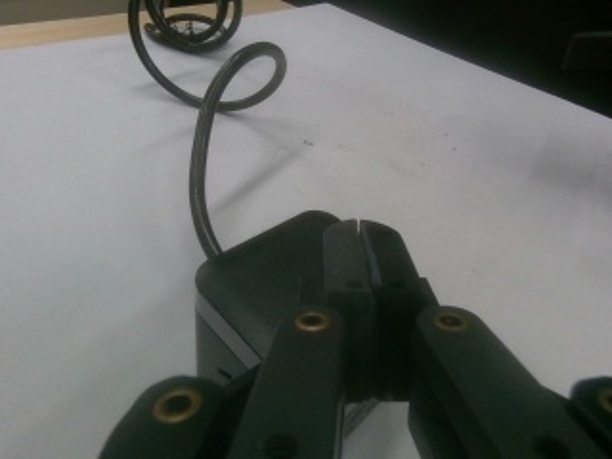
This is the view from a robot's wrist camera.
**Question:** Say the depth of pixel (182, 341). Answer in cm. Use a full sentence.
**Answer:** The camera is separated from pixel (182, 341) by 17.1 cm.

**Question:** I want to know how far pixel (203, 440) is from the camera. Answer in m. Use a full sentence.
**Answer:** Pixel (203, 440) sits 0.053 m from the camera.

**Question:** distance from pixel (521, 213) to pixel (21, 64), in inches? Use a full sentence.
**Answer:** Pixel (521, 213) and pixel (21, 64) sit about 14.8 in from each other.

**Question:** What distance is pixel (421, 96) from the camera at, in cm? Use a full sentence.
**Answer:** Pixel (421, 96) has a depth from the camera of 40.0 cm.

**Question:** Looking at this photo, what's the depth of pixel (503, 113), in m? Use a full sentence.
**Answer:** Pixel (503, 113) is at a depth of 0.409 m.

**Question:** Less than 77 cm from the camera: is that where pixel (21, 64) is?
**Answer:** Yes.

